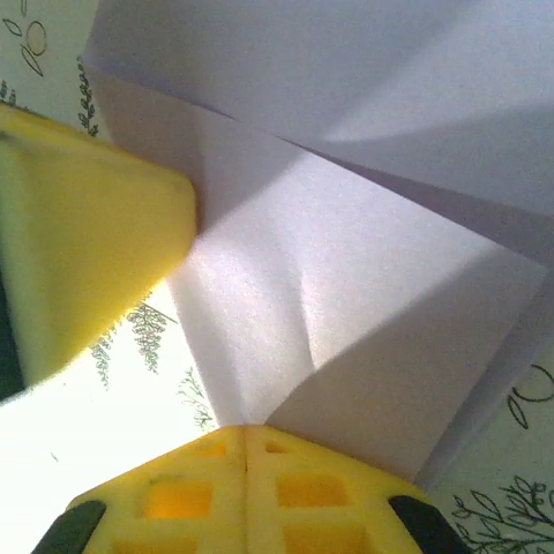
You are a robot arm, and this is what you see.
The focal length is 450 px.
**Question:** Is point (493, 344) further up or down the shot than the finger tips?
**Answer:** Up.

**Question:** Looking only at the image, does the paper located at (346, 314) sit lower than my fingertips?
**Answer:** No.

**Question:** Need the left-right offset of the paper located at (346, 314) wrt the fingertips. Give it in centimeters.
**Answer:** 1.7 centimeters right.

